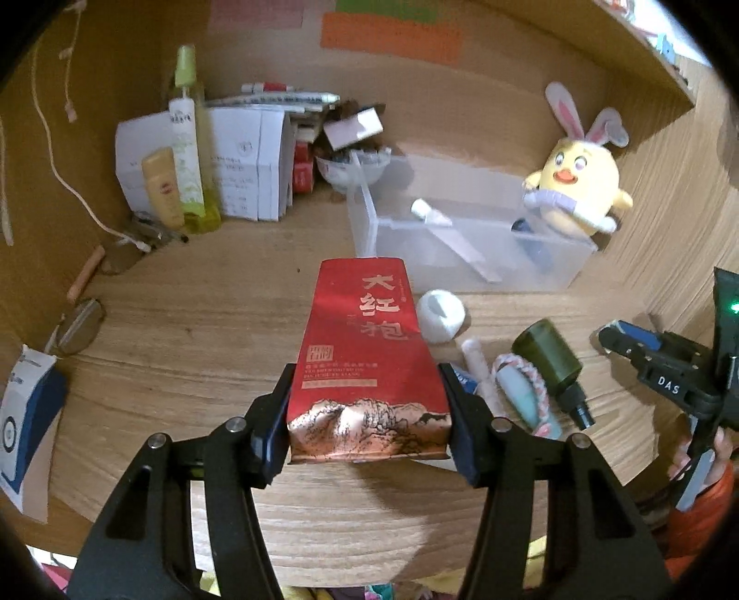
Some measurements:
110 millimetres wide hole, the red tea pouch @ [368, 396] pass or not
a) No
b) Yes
b
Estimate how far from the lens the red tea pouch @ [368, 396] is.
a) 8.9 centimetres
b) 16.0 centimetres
a
